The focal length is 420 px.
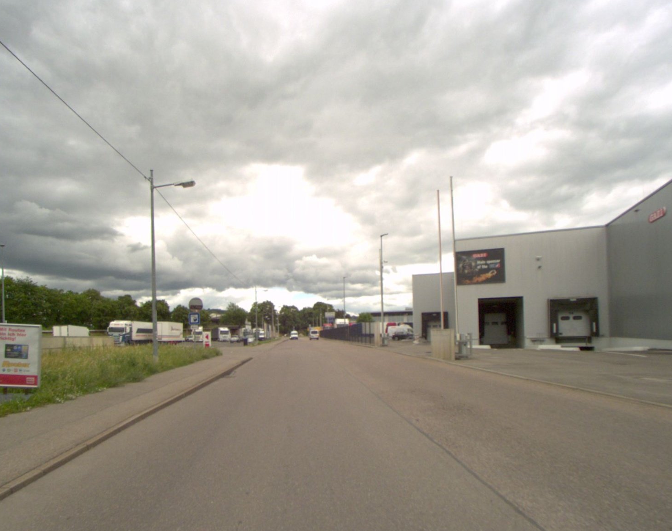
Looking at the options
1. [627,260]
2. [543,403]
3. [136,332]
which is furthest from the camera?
[136,332]

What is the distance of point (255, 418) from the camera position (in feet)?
25.0

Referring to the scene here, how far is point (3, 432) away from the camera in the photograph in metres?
5.81

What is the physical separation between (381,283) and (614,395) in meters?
26.5

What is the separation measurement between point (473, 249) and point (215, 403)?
33636 millimetres

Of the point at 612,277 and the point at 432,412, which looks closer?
the point at 432,412

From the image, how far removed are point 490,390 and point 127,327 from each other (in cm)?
5776

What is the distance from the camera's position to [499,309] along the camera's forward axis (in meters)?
44.1

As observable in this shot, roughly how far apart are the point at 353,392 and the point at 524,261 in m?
31.4

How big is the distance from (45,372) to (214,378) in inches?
228

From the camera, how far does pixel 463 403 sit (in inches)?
351

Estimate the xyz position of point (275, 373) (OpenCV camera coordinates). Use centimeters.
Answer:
(-250, 442, 1634)

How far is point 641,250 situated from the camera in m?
30.3

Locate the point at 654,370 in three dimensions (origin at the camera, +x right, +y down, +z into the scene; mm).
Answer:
(10377, 3570, 14417)

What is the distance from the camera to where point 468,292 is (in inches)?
1527

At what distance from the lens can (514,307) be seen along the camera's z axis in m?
43.9

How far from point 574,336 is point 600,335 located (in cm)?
178

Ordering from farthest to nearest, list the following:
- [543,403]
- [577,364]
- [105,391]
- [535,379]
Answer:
[577,364]
[535,379]
[105,391]
[543,403]

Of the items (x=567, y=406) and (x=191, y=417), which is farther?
(x=567, y=406)

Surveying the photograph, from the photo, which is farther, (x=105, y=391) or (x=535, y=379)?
(x=535, y=379)

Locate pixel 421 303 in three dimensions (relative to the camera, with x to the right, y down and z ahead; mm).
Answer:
(11908, 5842, 61647)

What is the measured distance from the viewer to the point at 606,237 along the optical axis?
36.6 metres

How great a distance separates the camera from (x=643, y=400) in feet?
28.9
